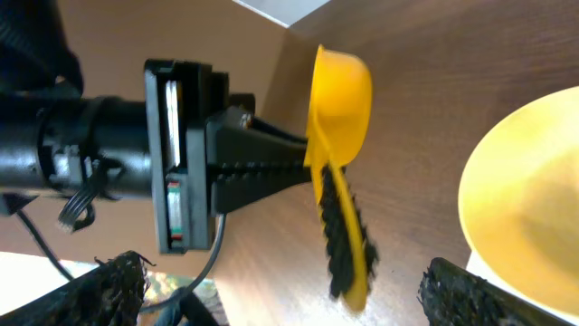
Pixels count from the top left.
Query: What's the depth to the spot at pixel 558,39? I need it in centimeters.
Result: 25.0
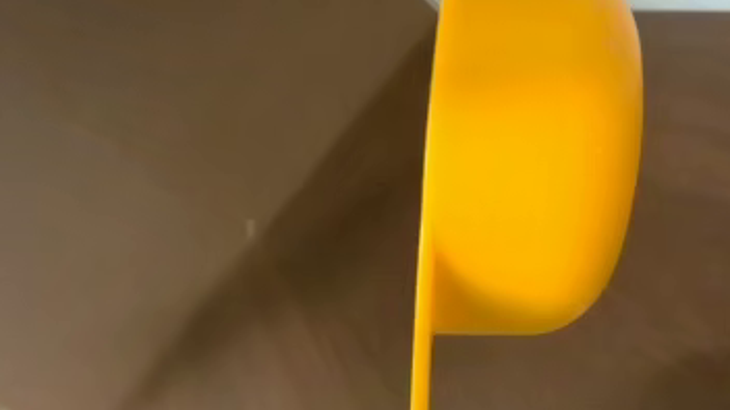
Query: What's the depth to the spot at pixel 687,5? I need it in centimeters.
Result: 52.5
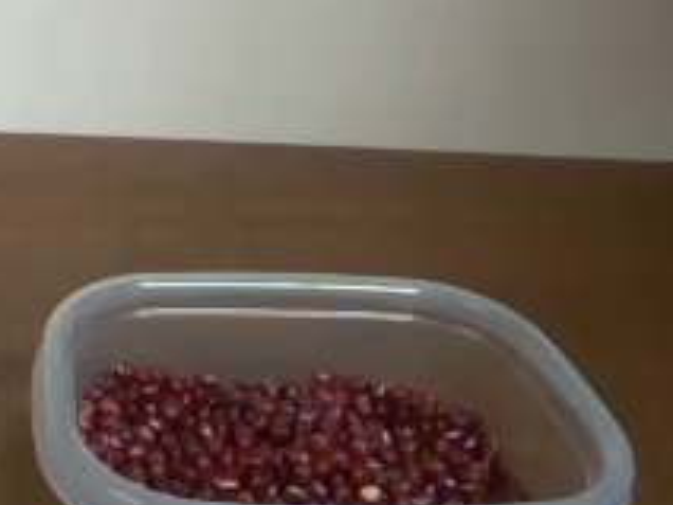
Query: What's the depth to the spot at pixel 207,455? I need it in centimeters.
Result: 30.9
